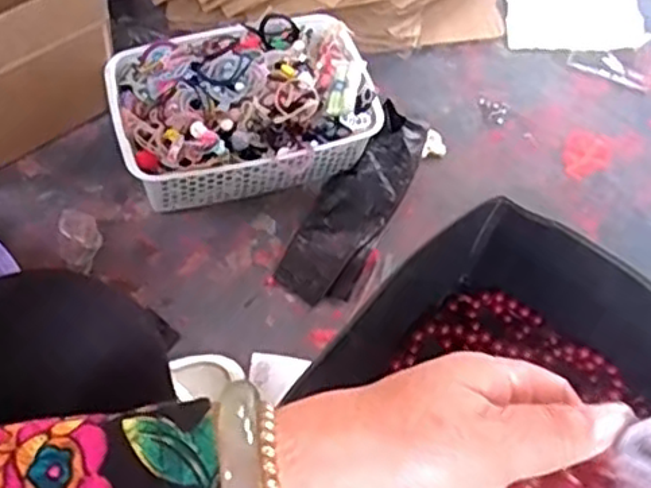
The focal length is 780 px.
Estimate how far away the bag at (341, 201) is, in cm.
91.0
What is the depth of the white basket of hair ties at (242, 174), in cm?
91.8
